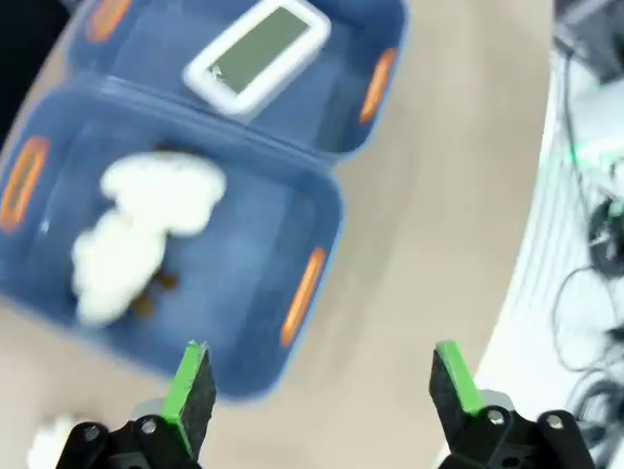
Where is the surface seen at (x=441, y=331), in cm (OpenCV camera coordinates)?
(14.2, 10.6, 40.7)

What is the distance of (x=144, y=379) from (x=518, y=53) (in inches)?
23.93

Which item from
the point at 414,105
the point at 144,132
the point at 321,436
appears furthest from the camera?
the point at 414,105

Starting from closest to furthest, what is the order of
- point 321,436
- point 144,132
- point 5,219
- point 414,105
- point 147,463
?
point 147,463, point 5,219, point 144,132, point 321,436, point 414,105

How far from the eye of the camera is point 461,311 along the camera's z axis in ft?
1.353

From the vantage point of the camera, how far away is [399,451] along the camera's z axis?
389 millimetres

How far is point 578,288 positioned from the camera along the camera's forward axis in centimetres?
62.5

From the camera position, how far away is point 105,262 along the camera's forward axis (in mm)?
299

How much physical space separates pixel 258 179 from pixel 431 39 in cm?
27.7

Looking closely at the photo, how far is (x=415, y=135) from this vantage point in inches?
16.35

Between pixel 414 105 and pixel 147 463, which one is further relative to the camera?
pixel 414 105

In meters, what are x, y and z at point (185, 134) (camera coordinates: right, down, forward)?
(-0.107, -0.085, 0.313)

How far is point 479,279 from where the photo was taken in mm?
419

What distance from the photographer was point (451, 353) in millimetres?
129

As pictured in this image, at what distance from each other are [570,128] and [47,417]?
937mm

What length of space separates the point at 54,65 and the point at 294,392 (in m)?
0.444

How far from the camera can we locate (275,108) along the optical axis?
38.2cm

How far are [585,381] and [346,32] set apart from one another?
764 mm

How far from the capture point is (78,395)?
1.093 feet

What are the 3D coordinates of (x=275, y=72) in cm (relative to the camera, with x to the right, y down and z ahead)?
(-3.3, -14.6, 33.4)

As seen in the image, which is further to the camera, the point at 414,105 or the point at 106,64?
the point at 414,105

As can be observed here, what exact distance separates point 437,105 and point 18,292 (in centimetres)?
47.0

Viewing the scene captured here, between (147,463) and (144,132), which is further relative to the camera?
(144,132)
